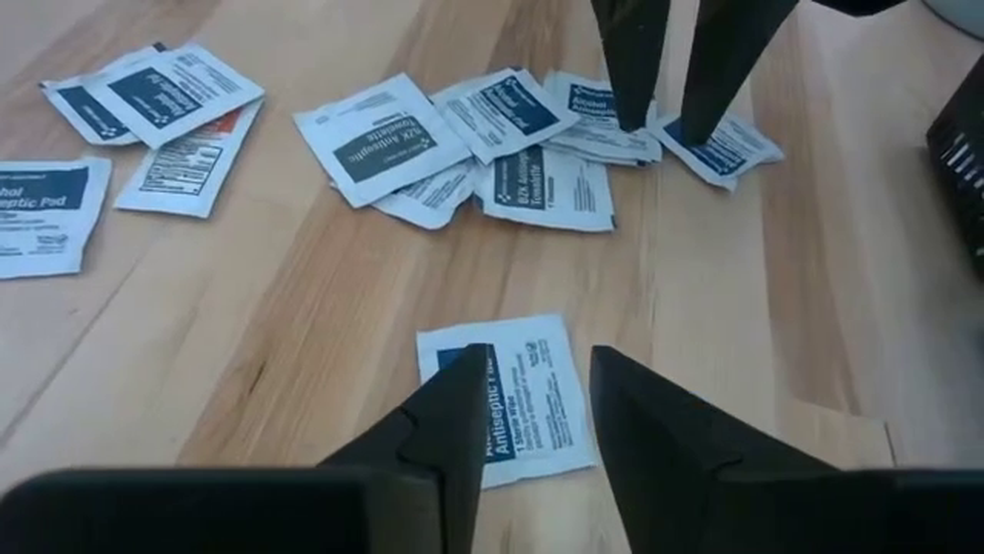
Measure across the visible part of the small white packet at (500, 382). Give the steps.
Real size ~ 5.0 cm
Edge pixels: (488, 321), (521, 478)
Apparent size = sqrt((521 - 488)**2 + (478 - 321)**2) = 160 px
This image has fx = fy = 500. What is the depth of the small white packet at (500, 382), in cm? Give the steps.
Depth = focal length * real size / apparent size = 500 * 5.0 / 160 = 15.6 cm
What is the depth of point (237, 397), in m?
0.15
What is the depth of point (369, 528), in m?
0.04
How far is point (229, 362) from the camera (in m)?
0.15
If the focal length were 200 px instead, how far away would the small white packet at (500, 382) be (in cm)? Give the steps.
Depth = focal length * real size / apparent size = 200 * 5.0 / 160 = 6.2 cm
